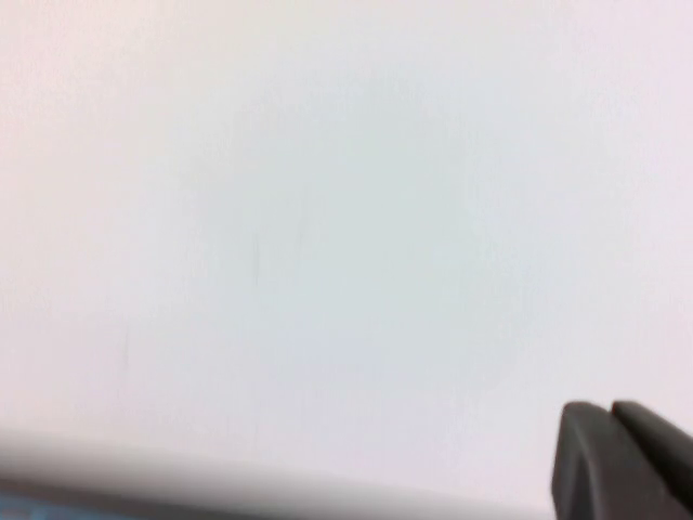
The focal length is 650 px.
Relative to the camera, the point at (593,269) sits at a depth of 0.459 m.
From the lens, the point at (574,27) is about 0.427 m away.
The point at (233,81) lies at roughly 0.453 m from the camera.
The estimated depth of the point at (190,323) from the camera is 0.497 m.
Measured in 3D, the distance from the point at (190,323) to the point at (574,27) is 0.338 m.
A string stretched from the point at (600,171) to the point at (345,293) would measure 0.194 m.
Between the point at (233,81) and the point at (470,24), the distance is 0.163 m.
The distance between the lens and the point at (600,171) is 0.445 m.
